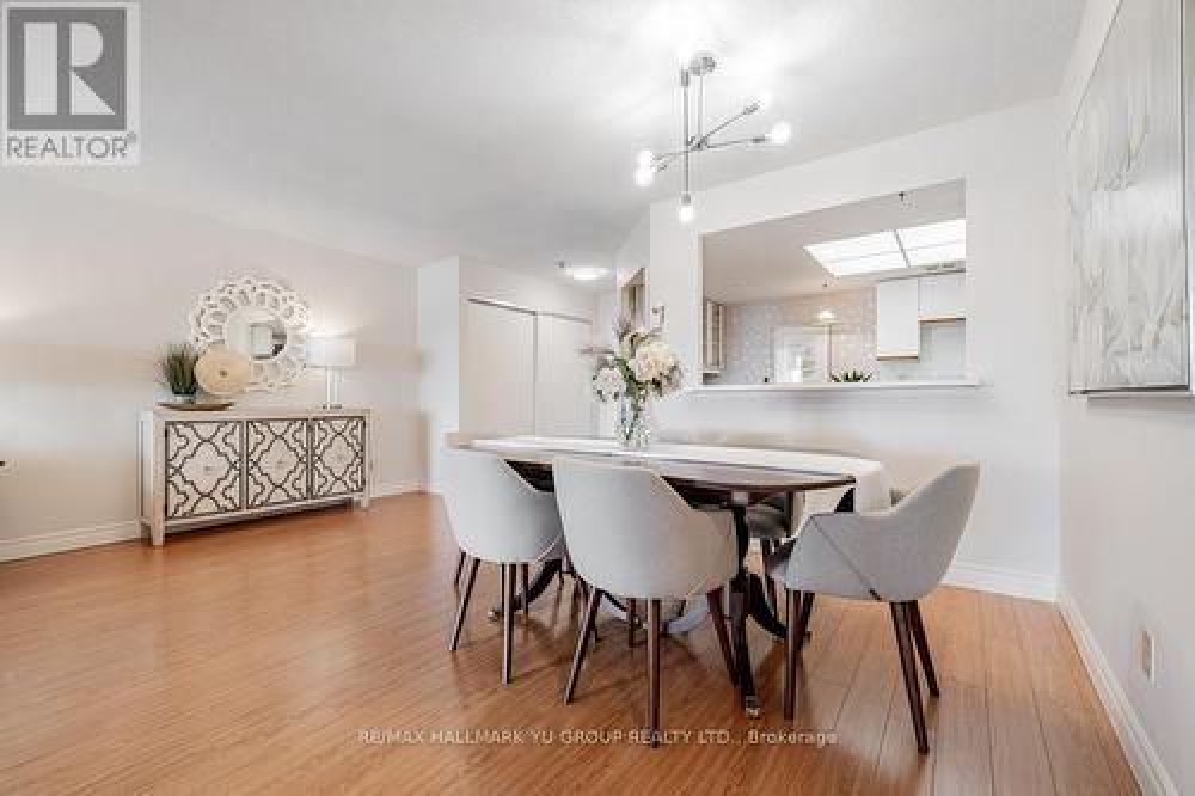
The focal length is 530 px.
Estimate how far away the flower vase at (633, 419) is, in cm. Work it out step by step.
Edges: (633, 398), (633, 448)
Actual span ≈ 22.5 cm
Apparent span = 448 − 398 = 50 px
Depth = focal length × actual span ÷ apparent span = 530 × 22.5 ÷ 50 = 238.5 cm
